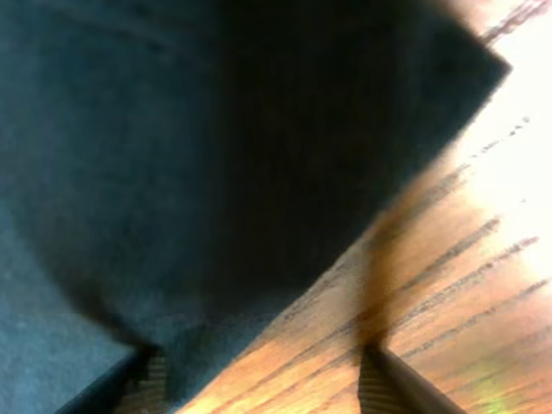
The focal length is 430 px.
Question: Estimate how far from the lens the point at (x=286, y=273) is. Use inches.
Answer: Maybe 3.0 inches.

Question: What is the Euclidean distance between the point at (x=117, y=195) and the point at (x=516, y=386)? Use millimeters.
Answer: About 98 millimeters.

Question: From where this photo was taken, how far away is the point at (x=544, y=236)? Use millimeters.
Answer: Approximately 70 millimeters.

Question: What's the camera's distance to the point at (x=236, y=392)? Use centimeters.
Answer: 11.0 centimeters from the camera.

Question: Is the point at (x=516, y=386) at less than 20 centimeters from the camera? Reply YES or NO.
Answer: YES

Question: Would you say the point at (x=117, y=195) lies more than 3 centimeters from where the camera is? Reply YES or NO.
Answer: YES

